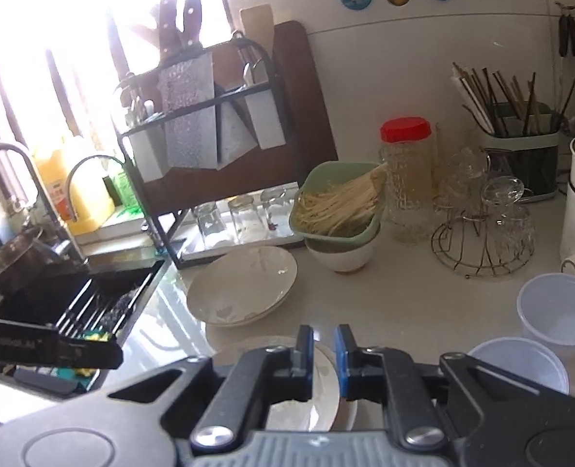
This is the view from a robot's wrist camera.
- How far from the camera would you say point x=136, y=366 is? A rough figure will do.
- approximately 50 cm
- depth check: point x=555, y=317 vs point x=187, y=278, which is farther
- point x=187, y=278
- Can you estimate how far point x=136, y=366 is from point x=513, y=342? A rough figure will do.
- approximately 52 cm
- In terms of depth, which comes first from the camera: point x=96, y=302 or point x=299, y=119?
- point x=299, y=119
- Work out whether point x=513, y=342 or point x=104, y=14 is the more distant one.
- point x=104, y=14
